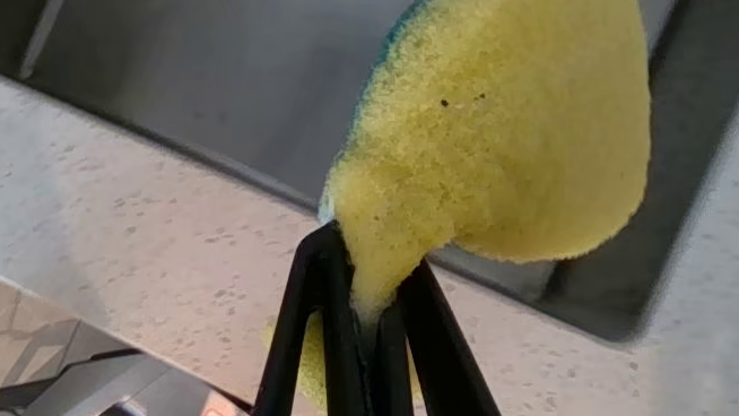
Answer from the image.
Q1. How far is the sponge @ (x=501, y=111) from where the picture was taken?
1. 11.5 cm 2. 23.0 cm 3. 91.4 cm 4. 45.8 cm
A1. 1

Q2. Give me the depth of pixel (x=556, y=77).
1. 11.9 cm 2. 21.3 cm
A2. 1

Q3. How far into the scene is pixel (x=214, y=224), counting from the camera?
1. 37.7 cm 2. 90.7 cm 3. 58.4 cm
A3. 1

Q4. which is deeper pixel (x=226, y=226) or pixel (x=32, y=2)
1. pixel (x=32, y=2) 2. pixel (x=226, y=226)
A4. 1

Q5. How far do you reckon the sponge @ (x=501, y=111) is from pixel (x=565, y=51)? In centimetres, please.
A5. 1.5 cm

Q6. Estimate depth: pixel (x=301, y=52).
1. 202.2 cm 2. 62.1 cm 3. 112.1 cm
A6. 2

Q7. What's the range from the camera to pixel (x=188, y=72)?
1. 61.8 cm 2. 38.1 cm
A7. 1

